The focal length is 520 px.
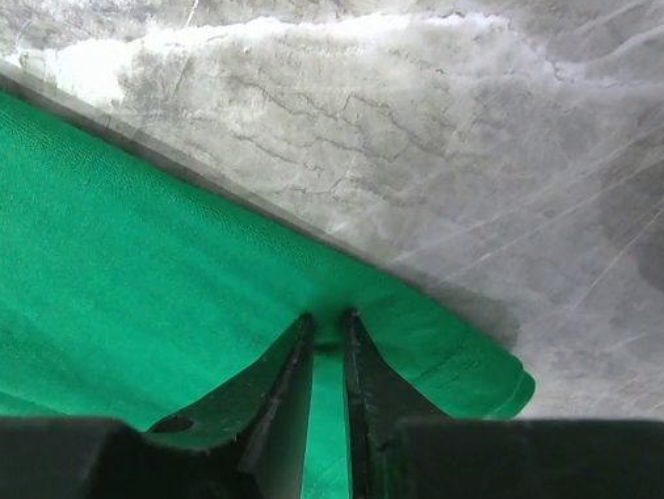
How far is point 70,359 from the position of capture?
0.547ft

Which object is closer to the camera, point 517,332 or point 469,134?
point 469,134

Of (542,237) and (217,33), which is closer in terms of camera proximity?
(217,33)

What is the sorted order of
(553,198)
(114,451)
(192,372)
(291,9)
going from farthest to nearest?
(192,372) > (553,198) > (291,9) > (114,451)

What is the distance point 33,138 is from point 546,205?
11.6 centimetres

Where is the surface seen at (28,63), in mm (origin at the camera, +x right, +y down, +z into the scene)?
(-61, -37, 106)

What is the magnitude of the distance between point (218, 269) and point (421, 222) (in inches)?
2.13

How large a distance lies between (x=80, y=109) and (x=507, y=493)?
0.370 feet

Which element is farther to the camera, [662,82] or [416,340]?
[416,340]

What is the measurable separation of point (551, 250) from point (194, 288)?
0.094 m

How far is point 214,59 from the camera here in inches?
4.04

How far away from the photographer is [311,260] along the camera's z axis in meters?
0.132

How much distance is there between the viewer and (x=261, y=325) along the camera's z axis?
0.149 metres

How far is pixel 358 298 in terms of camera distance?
139 mm

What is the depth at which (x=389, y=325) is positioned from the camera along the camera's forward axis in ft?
0.475

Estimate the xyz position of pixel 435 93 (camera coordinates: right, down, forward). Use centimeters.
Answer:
(2.1, -3.1, 10.4)

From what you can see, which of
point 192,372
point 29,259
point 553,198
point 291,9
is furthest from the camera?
point 192,372

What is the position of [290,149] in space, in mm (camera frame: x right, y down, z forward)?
(-9, -22, 114)

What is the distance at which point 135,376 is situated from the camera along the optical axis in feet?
0.561

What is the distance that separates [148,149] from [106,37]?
0.024m

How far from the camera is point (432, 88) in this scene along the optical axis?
103 millimetres

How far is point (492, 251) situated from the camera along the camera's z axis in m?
0.129

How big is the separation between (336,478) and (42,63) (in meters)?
0.171
